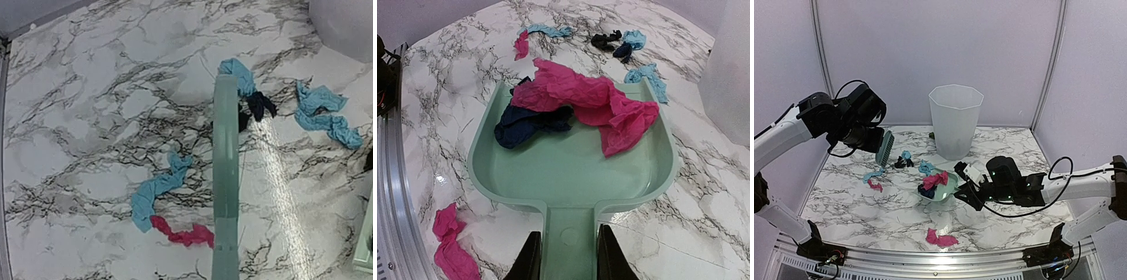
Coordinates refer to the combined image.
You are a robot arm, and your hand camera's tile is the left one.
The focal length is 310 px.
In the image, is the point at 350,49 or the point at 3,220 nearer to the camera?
the point at 350,49

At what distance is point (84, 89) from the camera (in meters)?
0.473

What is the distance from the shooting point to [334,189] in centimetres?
34.4

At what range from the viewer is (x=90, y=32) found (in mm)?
510

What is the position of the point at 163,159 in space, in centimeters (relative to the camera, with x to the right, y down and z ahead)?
(-3.1, 2.6, 40.7)

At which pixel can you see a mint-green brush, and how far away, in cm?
(226, 190), 11.5 cm

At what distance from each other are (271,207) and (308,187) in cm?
5.3

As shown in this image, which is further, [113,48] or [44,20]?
[44,20]

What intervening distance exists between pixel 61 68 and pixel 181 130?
25.2 centimetres

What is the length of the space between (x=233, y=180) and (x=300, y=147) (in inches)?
11.19

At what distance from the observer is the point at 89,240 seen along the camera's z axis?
396mm

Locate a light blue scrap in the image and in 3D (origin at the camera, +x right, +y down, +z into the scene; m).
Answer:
[316,100], at (0.160, -0.050, 0.358)

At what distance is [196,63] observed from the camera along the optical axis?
440 mm

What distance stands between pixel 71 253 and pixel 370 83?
483 millimetres

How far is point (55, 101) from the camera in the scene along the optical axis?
480mm

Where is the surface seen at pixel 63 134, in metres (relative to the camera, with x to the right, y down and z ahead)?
(-0.192, -0.009, 0.456)

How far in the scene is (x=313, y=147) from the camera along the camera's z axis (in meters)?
0.366

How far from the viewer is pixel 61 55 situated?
509 mm

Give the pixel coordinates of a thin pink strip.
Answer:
(184, 233)

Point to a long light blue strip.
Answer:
(153, 194)

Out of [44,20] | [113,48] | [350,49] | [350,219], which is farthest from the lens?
[44,20]
